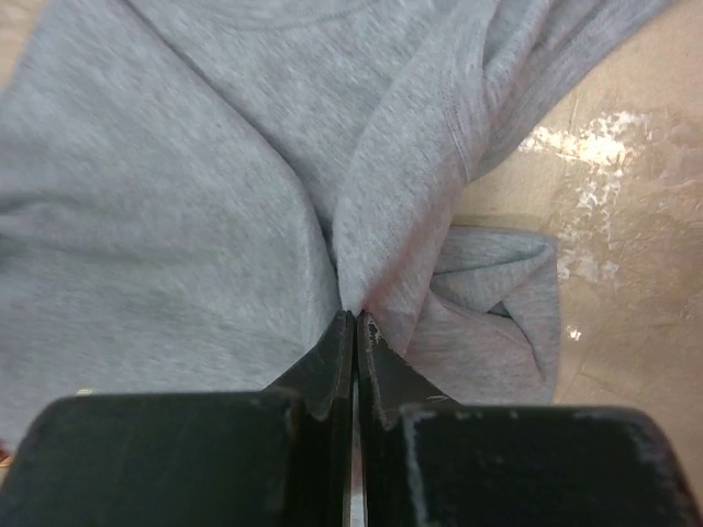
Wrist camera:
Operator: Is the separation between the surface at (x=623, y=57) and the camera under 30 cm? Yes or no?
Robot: Yes.
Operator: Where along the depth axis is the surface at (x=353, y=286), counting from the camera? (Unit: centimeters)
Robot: About 14.7 cm from the camera.
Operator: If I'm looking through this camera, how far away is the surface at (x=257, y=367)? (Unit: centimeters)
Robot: About 22.6 cm from the camera.
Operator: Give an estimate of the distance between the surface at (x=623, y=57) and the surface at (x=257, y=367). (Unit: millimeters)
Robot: Looks like 216 mm.
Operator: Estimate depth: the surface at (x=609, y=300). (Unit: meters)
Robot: It's 0.192 m away.
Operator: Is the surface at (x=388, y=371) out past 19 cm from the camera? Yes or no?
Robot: No.
